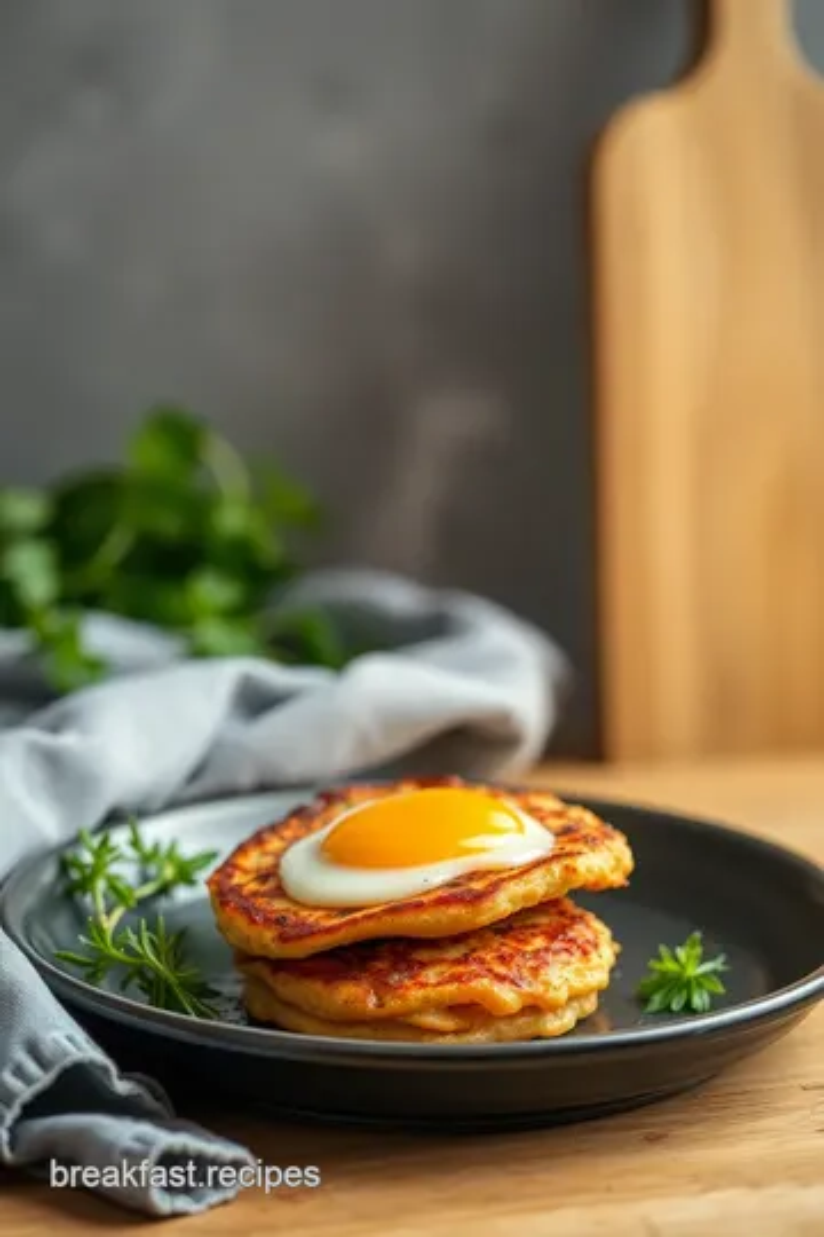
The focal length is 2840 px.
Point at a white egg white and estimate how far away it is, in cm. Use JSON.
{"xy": [397, 883], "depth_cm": 64.6}
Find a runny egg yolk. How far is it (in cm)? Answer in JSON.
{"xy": [422, 830], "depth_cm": 66.2}
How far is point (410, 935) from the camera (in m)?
0.632
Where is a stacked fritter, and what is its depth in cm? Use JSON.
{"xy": [429, 935], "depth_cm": 62.8}
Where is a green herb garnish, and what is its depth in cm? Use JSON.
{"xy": [143, 938], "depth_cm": 65.6}
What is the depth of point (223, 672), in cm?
82.2
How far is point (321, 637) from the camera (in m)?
0.903
